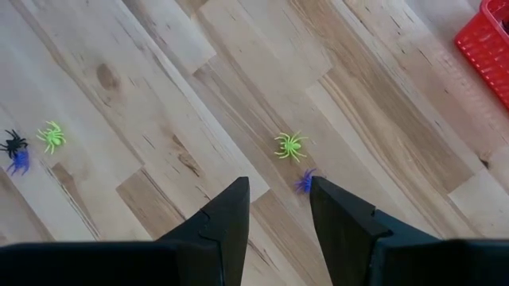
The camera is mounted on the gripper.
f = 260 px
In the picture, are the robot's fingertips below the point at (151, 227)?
No
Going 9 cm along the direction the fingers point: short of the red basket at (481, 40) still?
Yes
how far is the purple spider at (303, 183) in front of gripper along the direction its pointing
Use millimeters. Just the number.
136
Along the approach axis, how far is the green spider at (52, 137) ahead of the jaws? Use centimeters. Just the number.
16.9
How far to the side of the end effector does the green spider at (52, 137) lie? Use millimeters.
238 left
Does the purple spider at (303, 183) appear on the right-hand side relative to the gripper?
Yes
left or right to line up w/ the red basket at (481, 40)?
right
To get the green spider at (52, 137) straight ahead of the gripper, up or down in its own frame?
down
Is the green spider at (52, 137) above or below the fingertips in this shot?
Above
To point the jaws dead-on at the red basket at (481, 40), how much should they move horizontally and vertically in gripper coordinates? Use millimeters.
181 right, 61 up
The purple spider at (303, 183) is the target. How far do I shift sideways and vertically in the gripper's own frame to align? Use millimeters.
34 right, 75 down
